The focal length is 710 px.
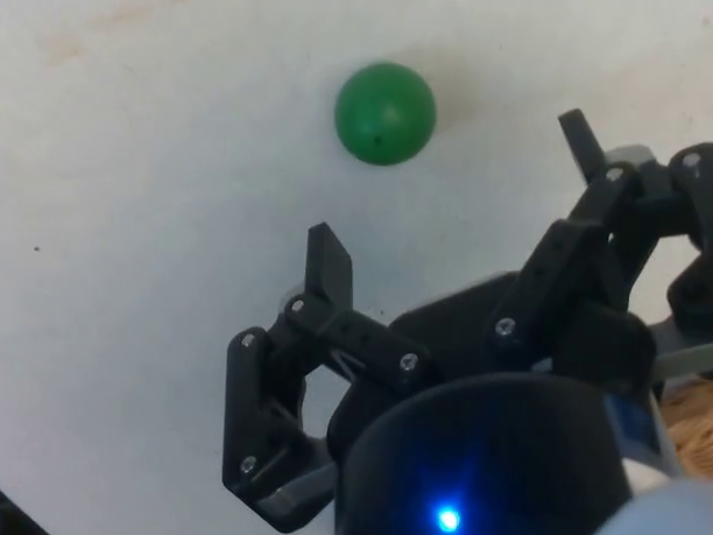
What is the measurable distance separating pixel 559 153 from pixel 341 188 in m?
0.10

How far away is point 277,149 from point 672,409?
271 mm

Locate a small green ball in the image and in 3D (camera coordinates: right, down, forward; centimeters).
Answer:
(385,113), at (1.2, -6.2, 28.7)

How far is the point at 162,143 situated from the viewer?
0.35 m

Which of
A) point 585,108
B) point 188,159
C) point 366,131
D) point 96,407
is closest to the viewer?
point 366,131

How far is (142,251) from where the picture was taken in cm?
38.5

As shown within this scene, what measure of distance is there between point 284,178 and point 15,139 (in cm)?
13.2

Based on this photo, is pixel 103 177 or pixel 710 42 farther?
pixel 103 177

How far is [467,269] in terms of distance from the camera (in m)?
0.38

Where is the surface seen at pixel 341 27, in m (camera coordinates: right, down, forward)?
(-0.006, -0.103, 0.307)

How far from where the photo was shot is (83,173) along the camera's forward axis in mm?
360

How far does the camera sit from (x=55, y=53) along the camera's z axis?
1.063 feet

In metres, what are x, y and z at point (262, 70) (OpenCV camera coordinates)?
(-0.042, -0.088, 0.321)

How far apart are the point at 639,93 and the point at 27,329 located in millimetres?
357

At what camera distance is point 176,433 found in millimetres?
472

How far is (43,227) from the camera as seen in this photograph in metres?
0.38

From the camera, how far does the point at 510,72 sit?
12.34 inches
